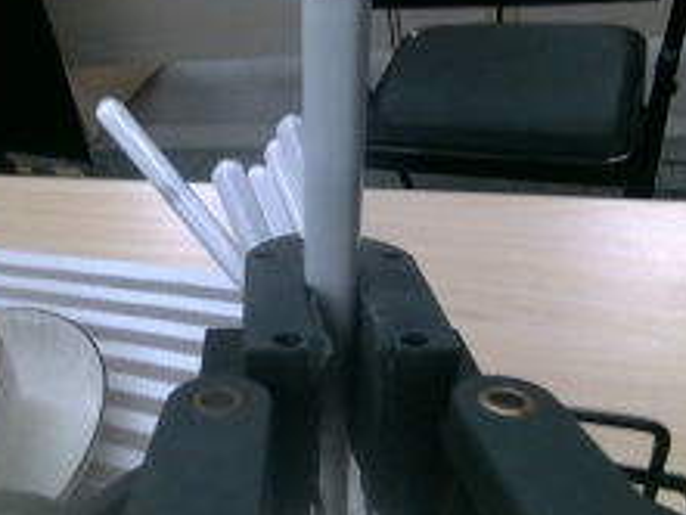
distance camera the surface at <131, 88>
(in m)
2.151 m
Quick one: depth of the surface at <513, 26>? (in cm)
115.2 cm
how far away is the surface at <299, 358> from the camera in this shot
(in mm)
78 mm
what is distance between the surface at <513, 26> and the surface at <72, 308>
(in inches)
37.3 in
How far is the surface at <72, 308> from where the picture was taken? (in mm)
438 mm
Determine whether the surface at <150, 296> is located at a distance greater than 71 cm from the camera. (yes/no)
no
